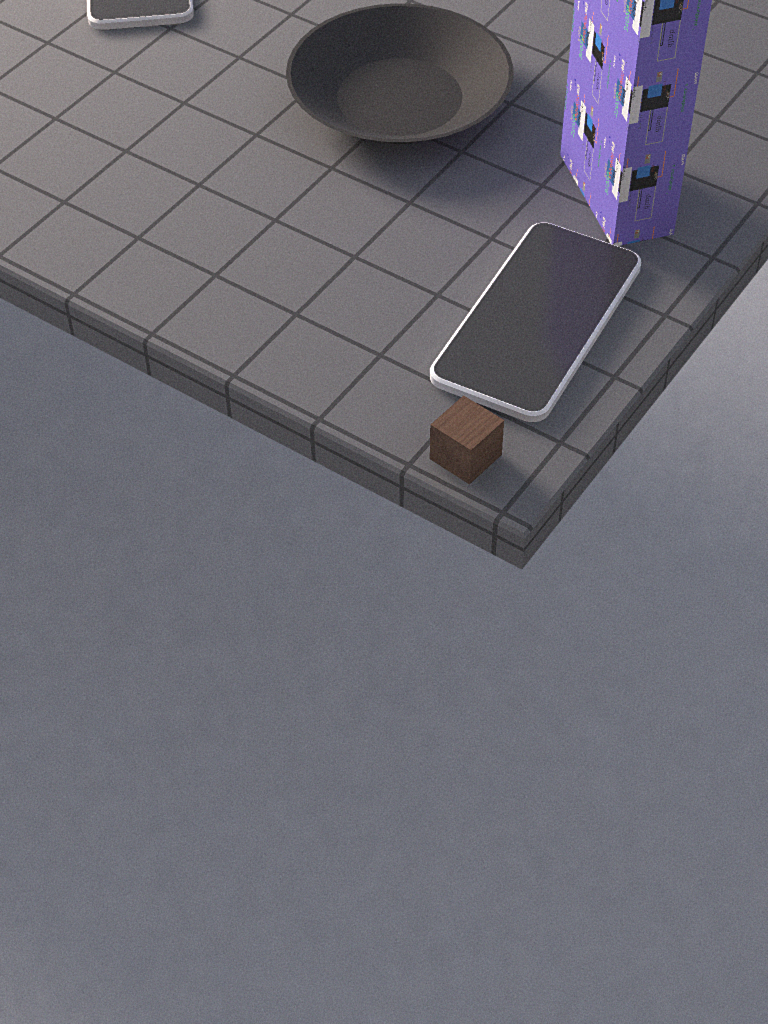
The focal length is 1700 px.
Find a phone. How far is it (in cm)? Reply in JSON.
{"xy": [536, 322], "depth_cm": 96.3}
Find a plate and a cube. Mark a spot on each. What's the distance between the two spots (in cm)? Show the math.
Plate: at (399, 72), depth ~ 111.8 cm
Cube: at (466, 439), depth ~ 88.2 cm
Offset across the image ~ 25.4 cm
Depth offset = 111.8 - 88.2 = 23.6 cm
Straight-line distance = sqrt(offset across the image**2 + depth offset**2) = sqrt(25.4**2 + 23.6**2) = 34.7 cm
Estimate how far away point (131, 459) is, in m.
1.79
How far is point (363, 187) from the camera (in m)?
1.05
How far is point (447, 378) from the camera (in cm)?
93.6
